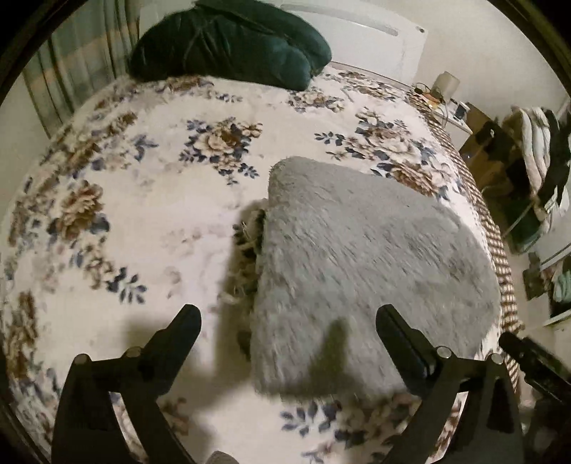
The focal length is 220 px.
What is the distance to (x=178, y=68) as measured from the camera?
0.561 metres

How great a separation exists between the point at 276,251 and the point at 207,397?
22.8 centimetres

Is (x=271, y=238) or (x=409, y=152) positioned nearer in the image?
(x=271, y=238)

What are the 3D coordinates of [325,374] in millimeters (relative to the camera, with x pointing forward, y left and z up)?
(122, -25, -86)

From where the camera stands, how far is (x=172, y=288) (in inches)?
11.15

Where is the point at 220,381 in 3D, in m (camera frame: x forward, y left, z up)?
(0.237, 0.089, -0.184)

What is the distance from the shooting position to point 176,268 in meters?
0.298

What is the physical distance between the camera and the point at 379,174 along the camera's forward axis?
45.8 centimetres

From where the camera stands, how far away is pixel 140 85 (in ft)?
1.811

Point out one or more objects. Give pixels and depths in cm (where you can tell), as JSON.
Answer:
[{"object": "fluffy grey pants", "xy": [360, 271], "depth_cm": 16.2}, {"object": "floral bedspread", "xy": [135, 221], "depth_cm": 31.9}, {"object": "dark green pillow", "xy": [228, 42]}]

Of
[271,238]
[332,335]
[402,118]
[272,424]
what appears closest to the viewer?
[332,335]

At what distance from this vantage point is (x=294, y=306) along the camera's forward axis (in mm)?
140

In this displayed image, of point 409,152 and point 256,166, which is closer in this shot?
point 256,166

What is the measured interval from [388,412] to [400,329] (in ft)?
0.887

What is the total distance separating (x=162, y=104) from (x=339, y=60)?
1029 mm

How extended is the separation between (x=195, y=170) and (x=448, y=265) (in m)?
0.440

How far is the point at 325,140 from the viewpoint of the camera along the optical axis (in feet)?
1.616

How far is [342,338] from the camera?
0.431 ft
